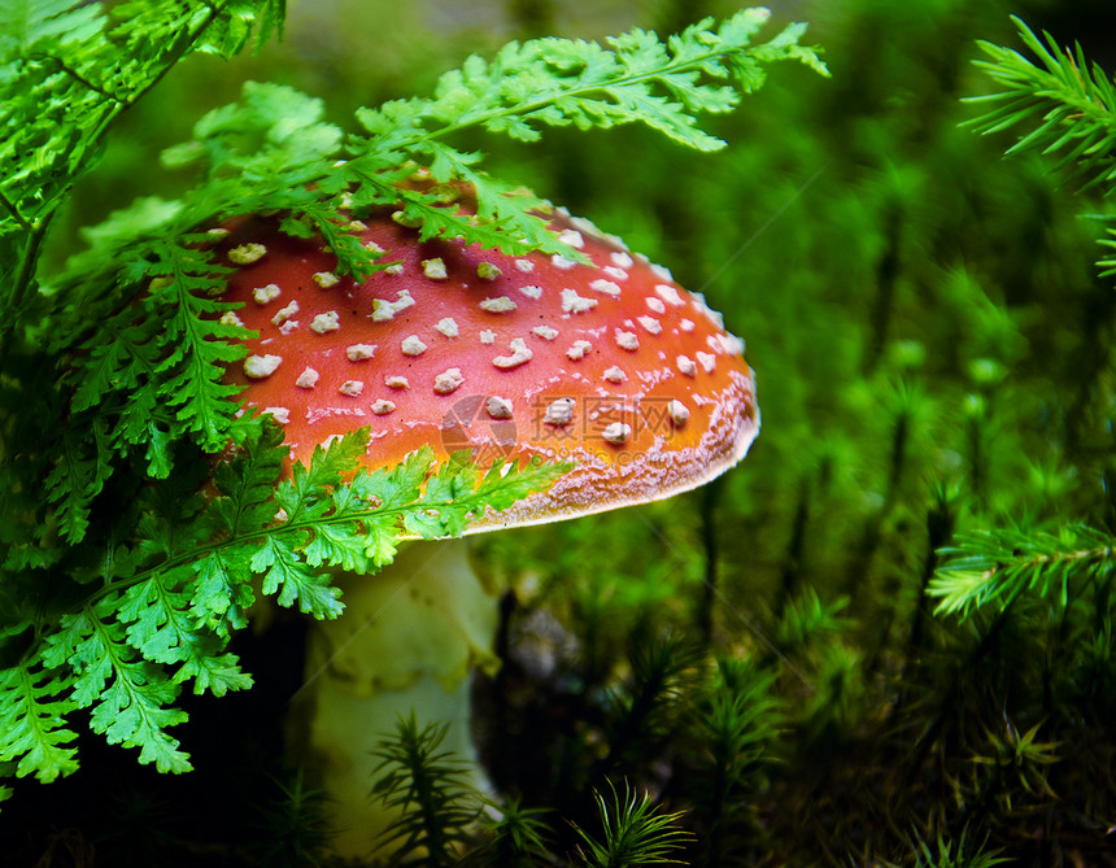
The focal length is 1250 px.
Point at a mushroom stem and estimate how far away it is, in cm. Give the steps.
Position in the image: (393, 675)
Endpoints: (334, 849), (456, 540)
Size in pixels = √((456 - 334)² + (849 - 540)²) = 332 px
Real size ≈ 6.1 cm
Depth = focal length × real size / size in pixels = 1250 × 6.1 / 332 = 23.0 cm
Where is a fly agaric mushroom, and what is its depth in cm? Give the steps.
Position in the image: (488, 402)
Endpoints: (306, 750), (587, 226)
Size in pixels = √((587 - 306)² + (750 - 226)²) = 595 px
Real size ≈ 9.3 cm
Depth = focal length × real size / size in pixels = 1250 × 9.3 / 595 = 19.5 cm
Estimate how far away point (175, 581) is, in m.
0.17
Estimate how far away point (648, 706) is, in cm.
22.1
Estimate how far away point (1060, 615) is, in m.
0.23
